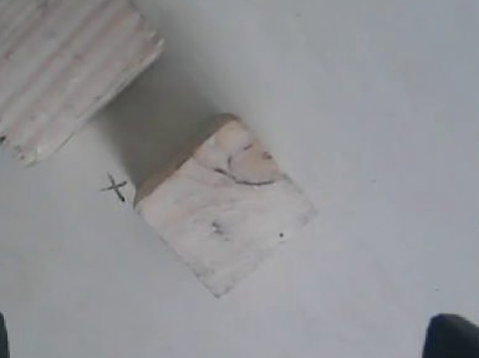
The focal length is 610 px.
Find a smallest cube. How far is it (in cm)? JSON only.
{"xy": [225, 200], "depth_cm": 17.5}
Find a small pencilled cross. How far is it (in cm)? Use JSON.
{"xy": [113, 187], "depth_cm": 21.0}
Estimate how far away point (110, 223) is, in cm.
21.1
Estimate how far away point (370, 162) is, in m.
0.217
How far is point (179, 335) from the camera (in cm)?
21.9
